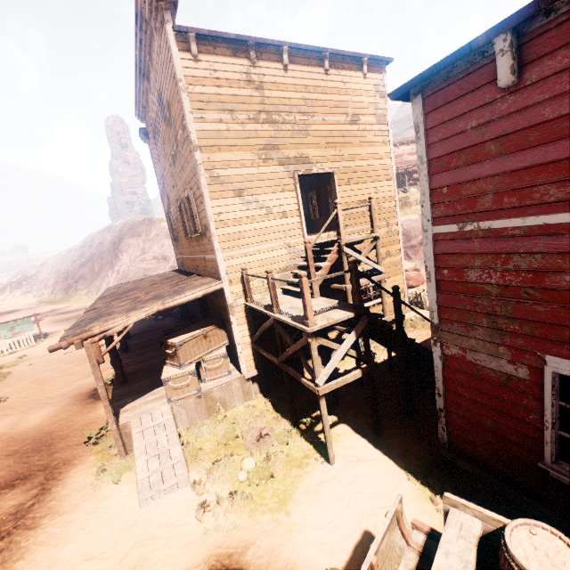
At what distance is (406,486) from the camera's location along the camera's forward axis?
5.74 m

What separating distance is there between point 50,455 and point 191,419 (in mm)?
4396

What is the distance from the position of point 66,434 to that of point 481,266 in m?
12.8

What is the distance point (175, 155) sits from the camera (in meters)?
10.6

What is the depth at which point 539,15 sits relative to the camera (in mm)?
2900

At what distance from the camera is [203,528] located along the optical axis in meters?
5.58

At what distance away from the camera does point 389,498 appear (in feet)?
18.3

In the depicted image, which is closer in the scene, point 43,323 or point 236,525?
point 236,525

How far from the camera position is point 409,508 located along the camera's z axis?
5.30 metres

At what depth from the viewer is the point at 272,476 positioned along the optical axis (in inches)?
256

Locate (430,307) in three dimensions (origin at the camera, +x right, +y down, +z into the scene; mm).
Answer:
(2473, 386, 4840)

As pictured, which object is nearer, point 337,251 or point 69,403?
point 337,251

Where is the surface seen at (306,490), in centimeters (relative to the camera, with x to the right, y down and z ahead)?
(46, 436, 605)

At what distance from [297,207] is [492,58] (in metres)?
6.86

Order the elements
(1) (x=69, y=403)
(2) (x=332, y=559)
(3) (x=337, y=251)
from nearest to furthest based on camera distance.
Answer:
(2) (x=332, y=559), (3) (x=337, y=251), (1) (x=69, y=403)

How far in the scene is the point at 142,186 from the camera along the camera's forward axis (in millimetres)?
79625

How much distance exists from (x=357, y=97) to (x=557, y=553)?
12.5 meters

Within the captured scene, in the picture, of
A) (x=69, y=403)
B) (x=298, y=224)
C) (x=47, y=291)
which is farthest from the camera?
(x=47, y=291)

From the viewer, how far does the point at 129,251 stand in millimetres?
53156

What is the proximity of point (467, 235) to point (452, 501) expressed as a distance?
11.7 feet

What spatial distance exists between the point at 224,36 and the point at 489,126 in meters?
8.05

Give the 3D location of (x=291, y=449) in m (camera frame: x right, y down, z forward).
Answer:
(0.17, 4.17, 7.23)

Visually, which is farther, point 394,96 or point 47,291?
point 47,291
